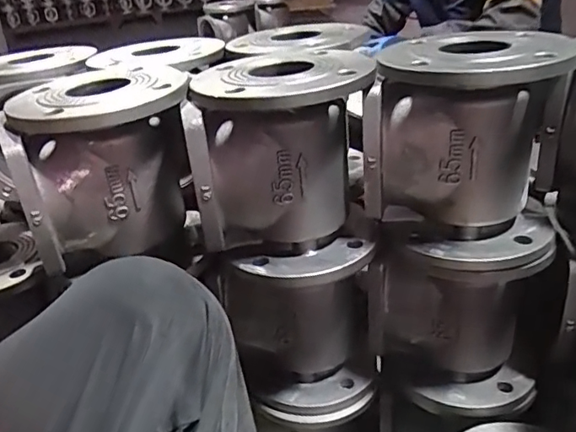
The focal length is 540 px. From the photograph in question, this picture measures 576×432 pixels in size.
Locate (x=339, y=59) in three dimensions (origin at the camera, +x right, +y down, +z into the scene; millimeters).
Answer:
(48, -148, 512)

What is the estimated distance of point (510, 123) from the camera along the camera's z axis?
0.52 metres

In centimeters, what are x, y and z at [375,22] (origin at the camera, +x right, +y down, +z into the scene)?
(22.4, -49.6, 139.3)

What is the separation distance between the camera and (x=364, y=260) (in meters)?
0.54

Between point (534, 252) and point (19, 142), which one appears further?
point (534, 252)

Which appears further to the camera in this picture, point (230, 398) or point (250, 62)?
point (250, 62)

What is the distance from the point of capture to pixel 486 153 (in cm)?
51.5

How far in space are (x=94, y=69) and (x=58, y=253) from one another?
26.4 centimetres

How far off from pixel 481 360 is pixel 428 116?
295mm

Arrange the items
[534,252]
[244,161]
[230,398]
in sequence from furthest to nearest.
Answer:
1. [534,252]
2. [244,161]
3. [230,398]

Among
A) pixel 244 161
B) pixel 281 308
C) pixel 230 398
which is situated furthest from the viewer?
pixel 281 308

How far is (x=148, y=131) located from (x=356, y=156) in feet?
1.13

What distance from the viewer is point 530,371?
0.67 m

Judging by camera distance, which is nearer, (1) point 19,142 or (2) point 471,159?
(1) point 19,142

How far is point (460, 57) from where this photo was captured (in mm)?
466

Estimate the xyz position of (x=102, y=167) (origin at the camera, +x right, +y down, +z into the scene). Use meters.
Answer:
(-0.171, -0.045, 0.485)

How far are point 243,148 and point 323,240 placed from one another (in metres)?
0.13

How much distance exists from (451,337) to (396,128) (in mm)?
249

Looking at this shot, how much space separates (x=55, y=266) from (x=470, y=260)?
1.313 ft

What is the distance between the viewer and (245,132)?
46.8cm

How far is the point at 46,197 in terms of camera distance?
1.555 feet

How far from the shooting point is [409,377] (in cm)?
66.8

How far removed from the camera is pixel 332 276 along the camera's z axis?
0.54m
